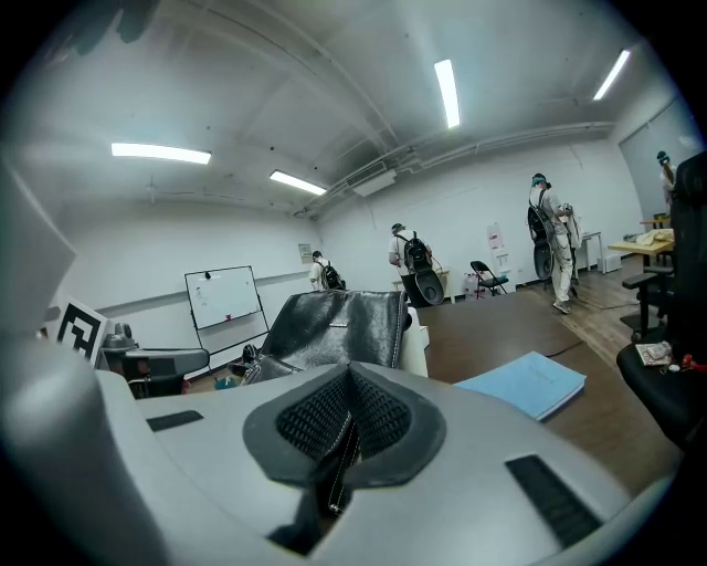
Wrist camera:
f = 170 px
As seen in the photo, which lies farther from the camera: the spot at 241,188 or the spot at 493,374?
the spot at 241,188
I want to know how far the spot at 354,258 is from the camera. Report lengths in m. A rough figure will do.
4.6 meters
From the camera, how far is the spot at 328,143 in m? A rough figure will do.
2.6 meters
Guess how far the spot at 496,245 is from the lens. Report lengths in m. A rough figure will do.
2.8 meters
How far is the spot at 249,200 from where the picture was taken in m? A rough figure will do.
3.1 meters
